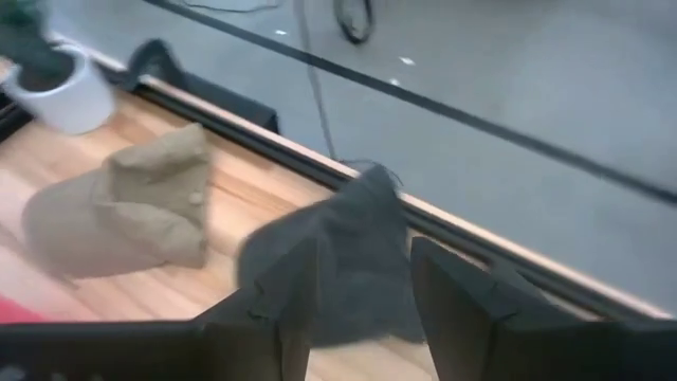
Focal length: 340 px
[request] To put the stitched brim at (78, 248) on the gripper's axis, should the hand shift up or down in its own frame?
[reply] down
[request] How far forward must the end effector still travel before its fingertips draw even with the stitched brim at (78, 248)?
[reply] roughly 229 mm
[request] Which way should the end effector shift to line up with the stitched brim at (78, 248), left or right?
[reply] left
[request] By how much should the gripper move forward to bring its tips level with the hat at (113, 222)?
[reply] roughly 227 mm
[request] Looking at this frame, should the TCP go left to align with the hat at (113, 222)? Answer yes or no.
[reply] yes
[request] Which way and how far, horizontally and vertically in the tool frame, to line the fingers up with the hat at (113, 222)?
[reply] 244 mm left, 100 mm down
